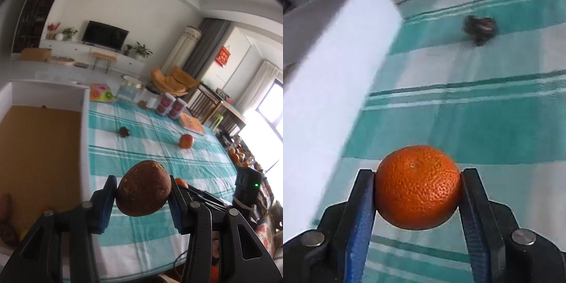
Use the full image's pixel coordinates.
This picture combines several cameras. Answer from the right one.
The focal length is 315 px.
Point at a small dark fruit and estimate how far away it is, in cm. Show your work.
Position in the image: (481, 28)
Edge pixels: (463, 28), (497, 33)
Span in the image = √((497 - 463)² + (33 - 28)²) = 34 px
Physical span ≈ 4.0 cm
Distance from the camera = focal length · physical span / span in the image = 315 · 4.0 / 34 = 37.1 cm
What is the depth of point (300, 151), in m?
0.29
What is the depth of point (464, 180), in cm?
10.4
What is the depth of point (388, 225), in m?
0.24
